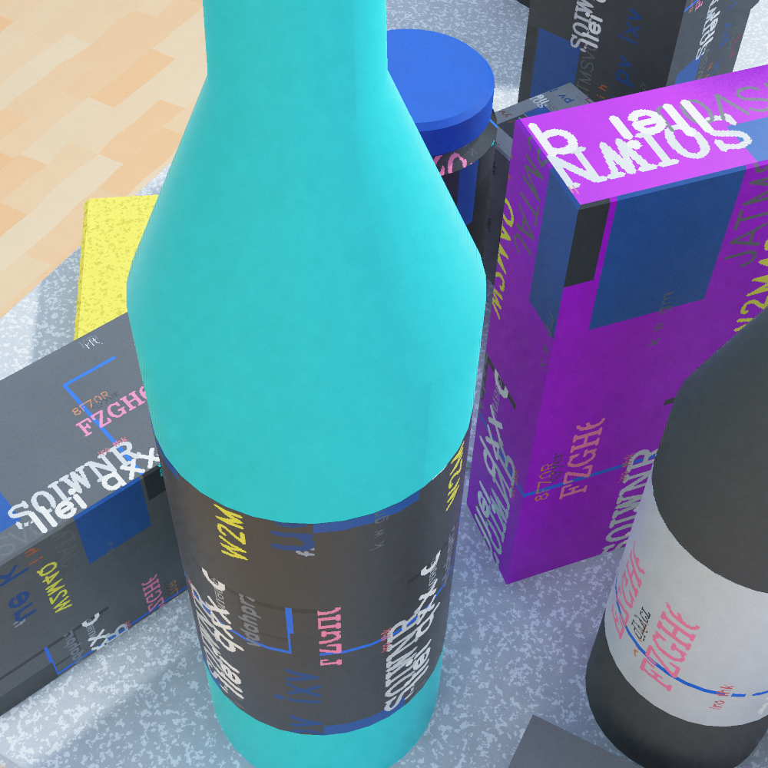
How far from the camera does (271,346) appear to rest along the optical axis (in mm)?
217

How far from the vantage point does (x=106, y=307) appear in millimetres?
460

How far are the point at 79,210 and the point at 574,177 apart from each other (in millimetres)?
1378

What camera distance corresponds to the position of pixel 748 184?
29.4cm

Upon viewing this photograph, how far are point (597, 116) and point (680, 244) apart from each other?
39 mm

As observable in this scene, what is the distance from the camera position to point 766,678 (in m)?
0.316

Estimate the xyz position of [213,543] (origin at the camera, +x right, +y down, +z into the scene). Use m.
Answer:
(-0.039, 0.037, 0.270)

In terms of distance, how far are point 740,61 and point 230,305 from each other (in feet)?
1.593

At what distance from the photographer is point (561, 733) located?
0.357 m

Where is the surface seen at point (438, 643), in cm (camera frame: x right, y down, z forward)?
(1.6, 7.5, 33.8)

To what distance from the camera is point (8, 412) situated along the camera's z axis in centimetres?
36.5

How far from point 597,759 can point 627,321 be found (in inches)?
5.28

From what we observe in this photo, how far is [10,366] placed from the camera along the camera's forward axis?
18.68 inches

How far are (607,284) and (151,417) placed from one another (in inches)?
4.84

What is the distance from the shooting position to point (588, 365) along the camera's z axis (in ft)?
1.079

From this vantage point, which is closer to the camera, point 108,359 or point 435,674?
point 435,674

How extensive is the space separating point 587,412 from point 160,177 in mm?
283

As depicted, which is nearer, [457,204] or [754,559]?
[754,559]

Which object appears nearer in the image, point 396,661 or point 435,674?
point 396,661

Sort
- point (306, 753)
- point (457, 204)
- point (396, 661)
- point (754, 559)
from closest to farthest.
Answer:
1. point (754, 559)
2. point (396, 661)
3. point (306, 753)
4. point (457, 204)

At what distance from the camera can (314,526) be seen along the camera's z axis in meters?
0.251

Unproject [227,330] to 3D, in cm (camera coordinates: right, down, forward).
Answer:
(-2.9, -1.0, 21.8)

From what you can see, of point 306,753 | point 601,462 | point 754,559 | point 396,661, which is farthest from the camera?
point 601,462
